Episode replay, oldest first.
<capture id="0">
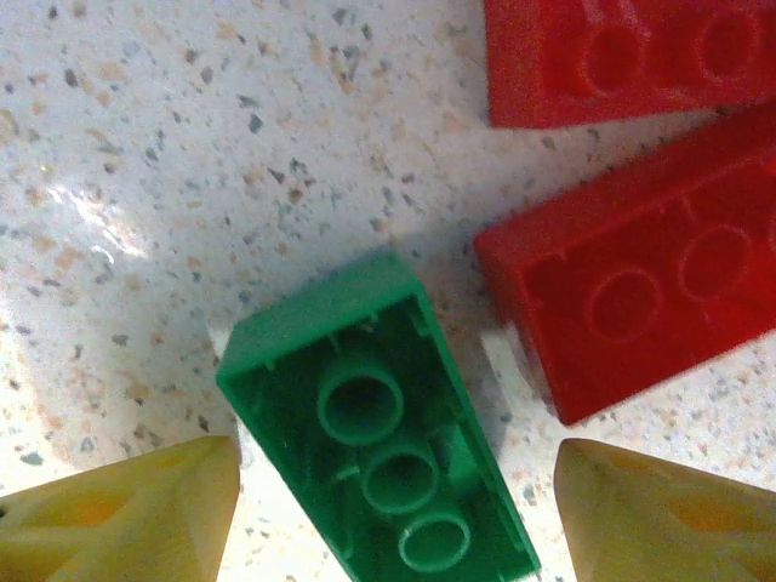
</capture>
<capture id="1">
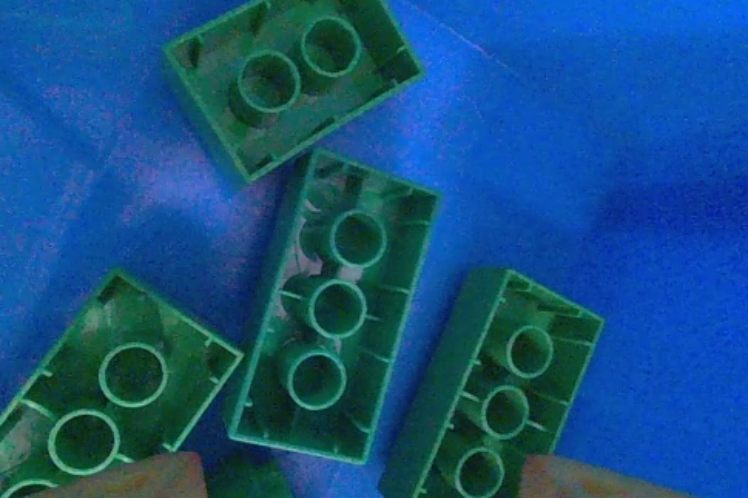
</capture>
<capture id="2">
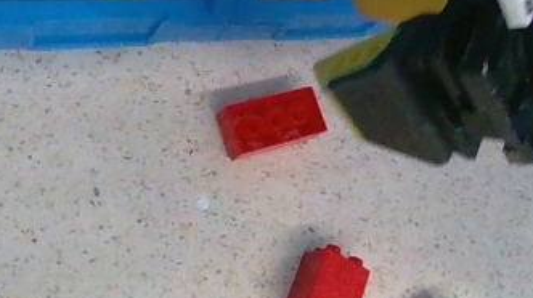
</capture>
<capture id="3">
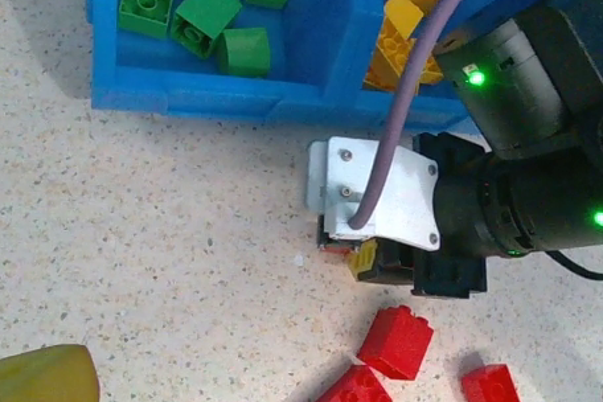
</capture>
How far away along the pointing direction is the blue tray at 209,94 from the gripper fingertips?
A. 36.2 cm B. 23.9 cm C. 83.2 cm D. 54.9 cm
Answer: B
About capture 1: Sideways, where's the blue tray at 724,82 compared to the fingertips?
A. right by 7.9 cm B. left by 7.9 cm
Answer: A
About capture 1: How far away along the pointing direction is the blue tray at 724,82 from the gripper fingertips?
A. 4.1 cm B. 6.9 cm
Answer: B
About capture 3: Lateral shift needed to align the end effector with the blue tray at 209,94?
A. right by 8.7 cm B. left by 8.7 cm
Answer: B
